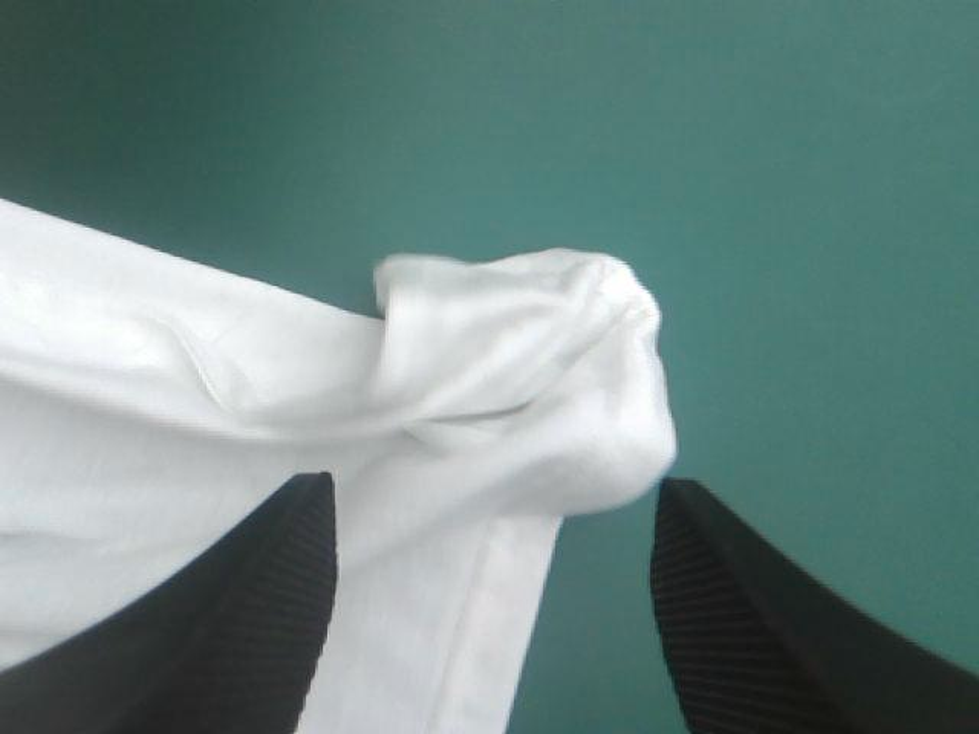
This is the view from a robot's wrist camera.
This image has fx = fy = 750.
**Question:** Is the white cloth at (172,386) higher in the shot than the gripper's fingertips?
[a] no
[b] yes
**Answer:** b

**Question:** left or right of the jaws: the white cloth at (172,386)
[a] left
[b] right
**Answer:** a

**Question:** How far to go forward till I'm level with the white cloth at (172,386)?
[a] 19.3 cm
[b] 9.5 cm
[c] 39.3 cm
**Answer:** b

